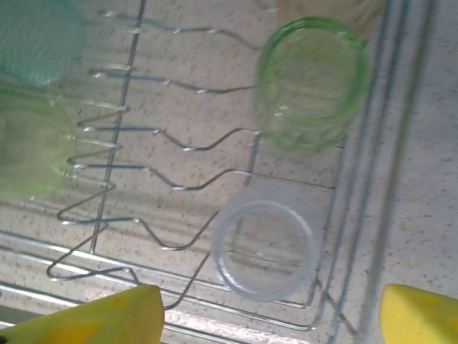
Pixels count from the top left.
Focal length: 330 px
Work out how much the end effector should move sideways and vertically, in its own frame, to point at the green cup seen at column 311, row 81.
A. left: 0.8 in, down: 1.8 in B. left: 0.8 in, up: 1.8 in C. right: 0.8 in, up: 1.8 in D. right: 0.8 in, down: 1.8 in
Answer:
C
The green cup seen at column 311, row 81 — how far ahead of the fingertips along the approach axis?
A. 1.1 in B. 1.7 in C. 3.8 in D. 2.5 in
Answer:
C
